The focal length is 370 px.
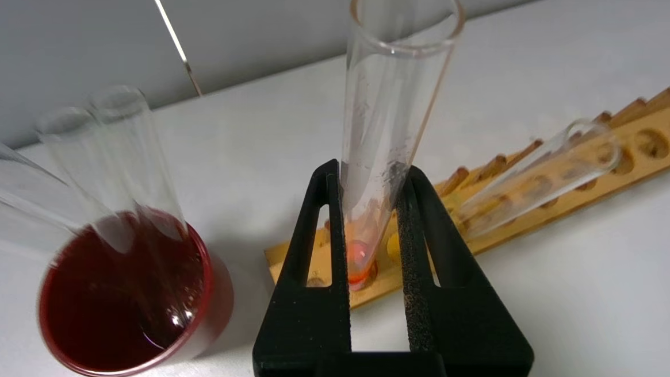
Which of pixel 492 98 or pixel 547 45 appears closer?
pixel 492 98

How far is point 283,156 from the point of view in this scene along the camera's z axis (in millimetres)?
312

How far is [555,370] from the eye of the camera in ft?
0.850

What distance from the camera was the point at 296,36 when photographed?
0.322 m

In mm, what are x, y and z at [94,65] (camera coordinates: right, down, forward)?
(-177, -91, 271)

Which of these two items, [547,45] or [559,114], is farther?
[547,45]

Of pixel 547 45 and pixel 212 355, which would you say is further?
pixel 547 45

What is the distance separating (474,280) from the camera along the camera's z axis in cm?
8.2

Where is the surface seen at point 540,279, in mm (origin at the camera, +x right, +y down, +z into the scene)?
(158, 70, 283)

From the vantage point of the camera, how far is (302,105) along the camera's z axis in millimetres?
333

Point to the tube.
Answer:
(393,96)

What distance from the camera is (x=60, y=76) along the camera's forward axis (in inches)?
10.53

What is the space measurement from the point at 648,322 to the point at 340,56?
337mm

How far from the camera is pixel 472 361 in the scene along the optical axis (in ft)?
0.216

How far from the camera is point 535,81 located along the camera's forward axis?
14.02 inches

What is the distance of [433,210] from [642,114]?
25.2cm

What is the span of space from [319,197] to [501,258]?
22.2cm

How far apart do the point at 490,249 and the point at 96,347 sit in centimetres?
26.7
